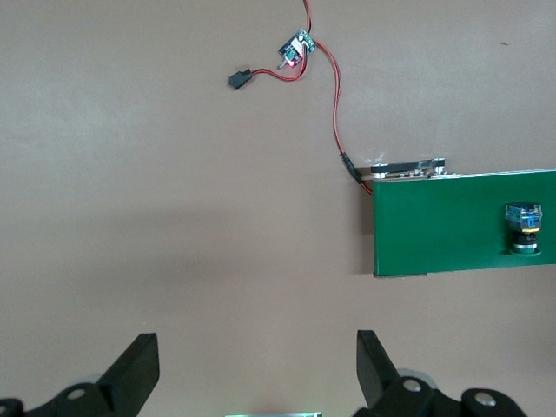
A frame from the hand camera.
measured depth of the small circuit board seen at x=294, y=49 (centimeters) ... 52.4
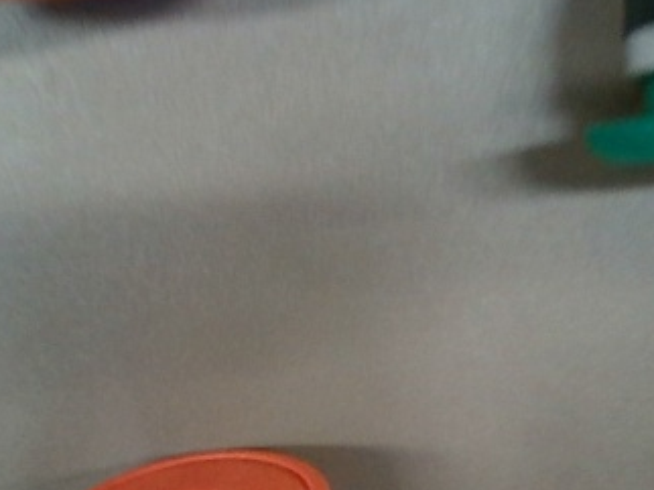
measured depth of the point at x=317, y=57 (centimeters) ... 12.9
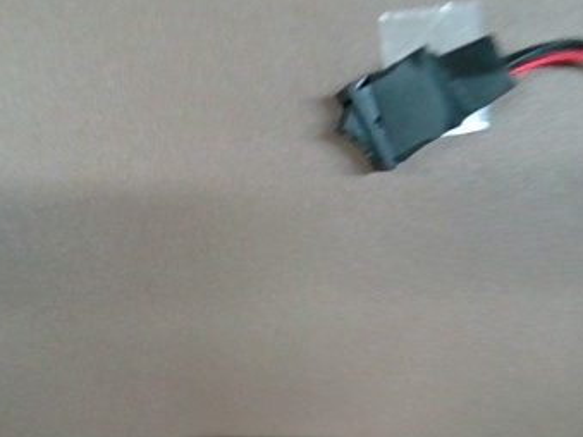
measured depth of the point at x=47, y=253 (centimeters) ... 16.3
